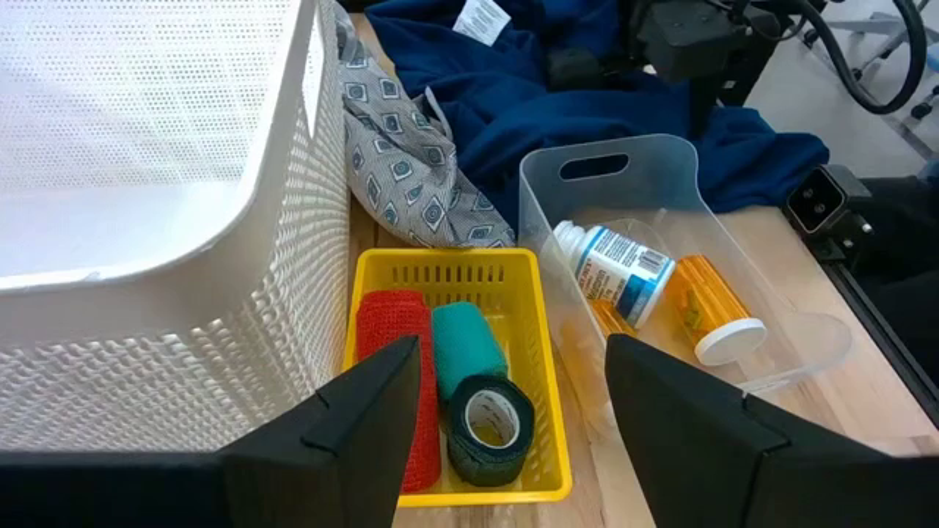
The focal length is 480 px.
In the camera's picture, would you move the gripper up or down to point at the dark green roll @ (487,420)? Format: JSON
Answer: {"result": "down"}
how far do the fingers have to go forward to get to the teal roll @ (467,341)
(in centimetres) Format: JSON
Answer: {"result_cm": 15.6}
Along the approach axis only, how far from the fingertips to the orange pill bottle @ (715,307) in centimetres? Format: JSON
Answer: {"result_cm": 19.7}
Sighting down the gripper, is the white labelled bottle @ (616,272) within 4.2 cm of that line? Format: JSON
Answer: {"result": false}
How far in front of the tool tip does the white labelled bottle @ (616,272) sit along the tool axis, ignoring sideways offset in centimetres? Format: JSON
Answer: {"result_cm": 20.4}
How far is the teal roll @ (467,341) laterally from where the fingertips are in centimetres? Format: JSON Positive means right.
Answer: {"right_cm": -1.4}
From the tips of the fingers, how far forward along the approach axis is the dark green roll @ (487,420) in centimetres? Format: JSON
Answer: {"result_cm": 11.9}
